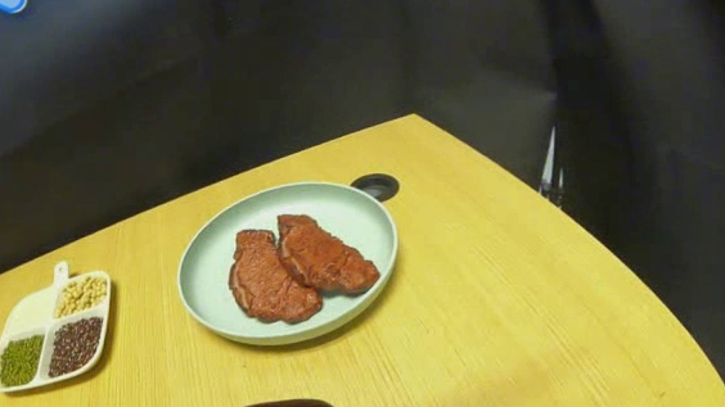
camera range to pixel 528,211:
37.2 cm
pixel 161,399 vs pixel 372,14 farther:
pixel 372,14
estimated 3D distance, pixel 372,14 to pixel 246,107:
23.9 cm
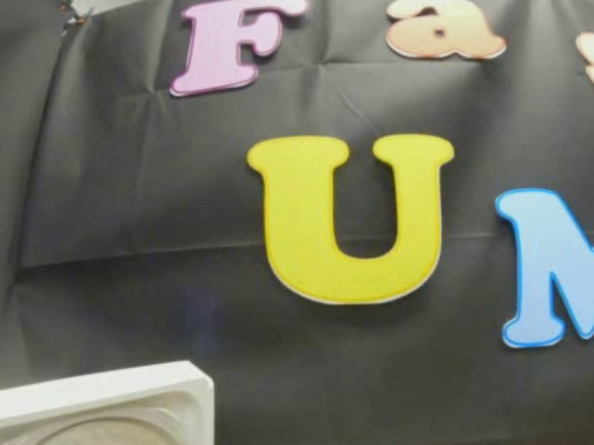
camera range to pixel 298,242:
75.5 cm
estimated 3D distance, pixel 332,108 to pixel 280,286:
39.8 cm
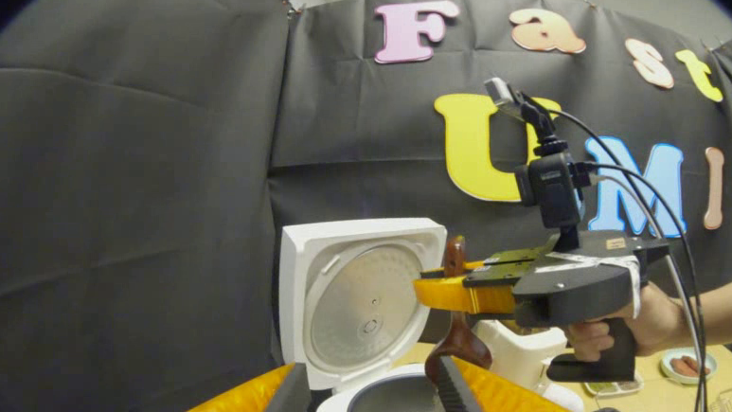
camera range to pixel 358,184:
86.8 cm
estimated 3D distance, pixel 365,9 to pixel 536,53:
62.9 cm
